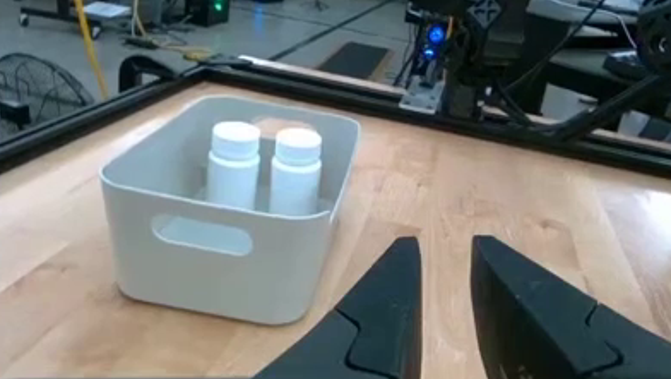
Estimate, in the real 3D scene, the distance from the spot at pixel (19, 112) to the spot at pixel (553, 91). 144.5 centimetres
For this image, is the camera closer to the spot at pixel (409, 378) or not, when compared with the spot at pixel (409, 225)? Return a boolean. True
What's the z-distance of the spot at pixel (189, 367) from the camera? 32.0 centimetres
